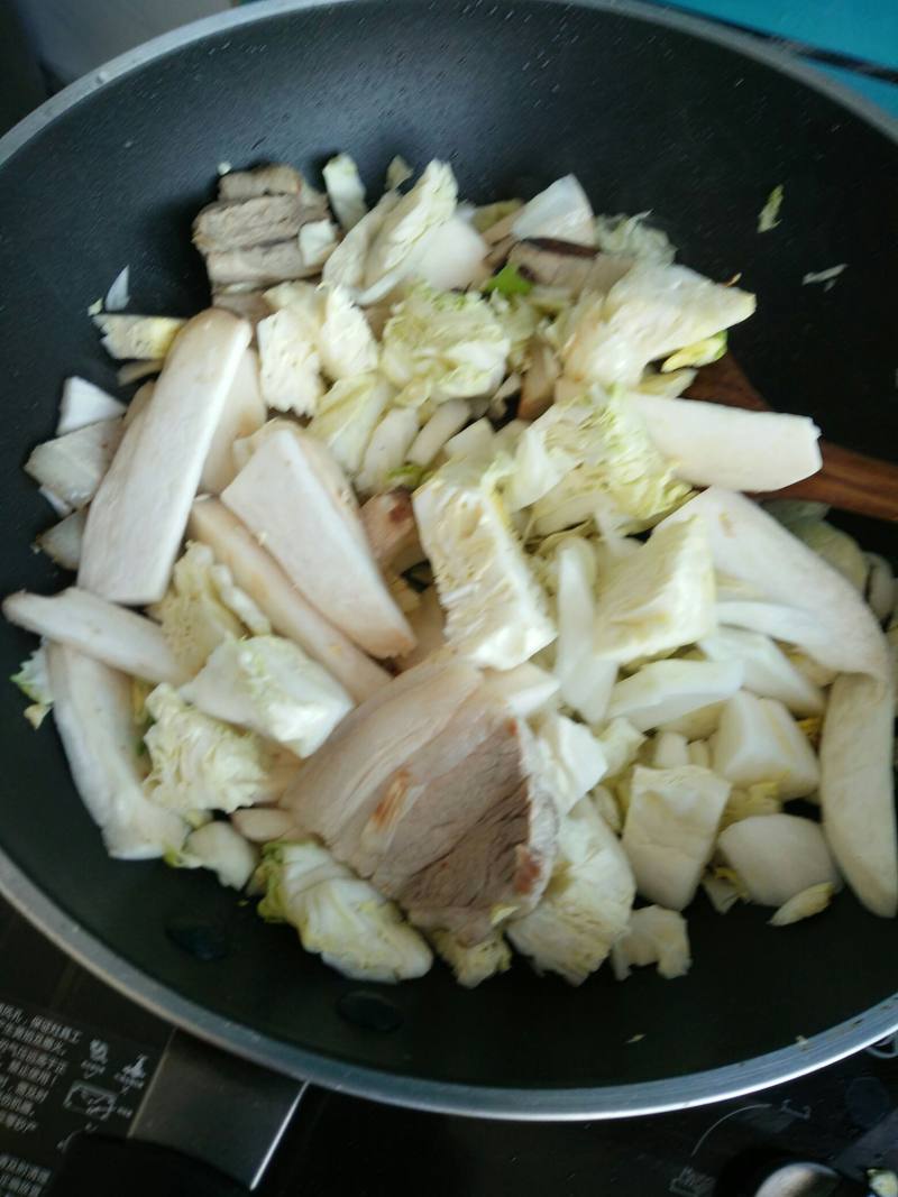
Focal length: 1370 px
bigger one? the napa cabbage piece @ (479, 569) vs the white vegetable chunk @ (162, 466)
The white vegetable chunk.

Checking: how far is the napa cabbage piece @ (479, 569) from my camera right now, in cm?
Approx. 41.4 cm.

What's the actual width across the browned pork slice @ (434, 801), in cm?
Approx. 6.4 cm.

